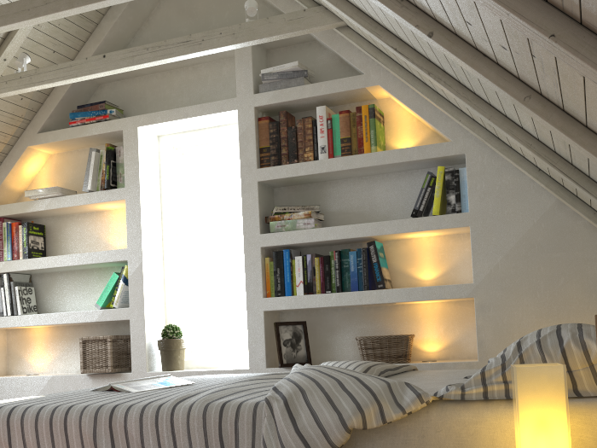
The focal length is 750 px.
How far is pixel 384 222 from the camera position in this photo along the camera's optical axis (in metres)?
3.55

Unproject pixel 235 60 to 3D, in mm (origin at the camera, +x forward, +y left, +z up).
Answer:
(3947, 321, 833)

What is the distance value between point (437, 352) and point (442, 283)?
0.33 meters

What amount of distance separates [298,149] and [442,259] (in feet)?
2.96

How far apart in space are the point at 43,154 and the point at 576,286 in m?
3.10

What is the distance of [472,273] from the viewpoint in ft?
11.7

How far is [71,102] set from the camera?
4.42m

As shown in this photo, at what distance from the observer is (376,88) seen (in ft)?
12.1

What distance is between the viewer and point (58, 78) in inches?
145

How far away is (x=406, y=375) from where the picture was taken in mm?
2577

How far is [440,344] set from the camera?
358 cm

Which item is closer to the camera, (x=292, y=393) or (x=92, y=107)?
(x=292, y=393)

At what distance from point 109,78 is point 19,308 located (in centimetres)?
142

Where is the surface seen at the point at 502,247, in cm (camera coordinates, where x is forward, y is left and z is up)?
(333, -91, -10)

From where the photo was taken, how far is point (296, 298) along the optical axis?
12.0 ft

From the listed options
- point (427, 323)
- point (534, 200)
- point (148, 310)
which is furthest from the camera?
point (148, 310)

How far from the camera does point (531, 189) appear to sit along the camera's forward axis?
332cm

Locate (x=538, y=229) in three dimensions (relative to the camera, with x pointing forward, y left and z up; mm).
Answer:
(3284, -1047, -28)

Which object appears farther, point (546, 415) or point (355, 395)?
point (355, 395)

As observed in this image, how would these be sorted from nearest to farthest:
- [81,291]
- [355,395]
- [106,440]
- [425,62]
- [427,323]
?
[355,395], [106,440], [425,62], [427,323], [81,291]

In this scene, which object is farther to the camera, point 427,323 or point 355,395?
point 427,323

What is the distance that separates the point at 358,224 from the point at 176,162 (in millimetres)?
1286

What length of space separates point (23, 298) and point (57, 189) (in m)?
0.69
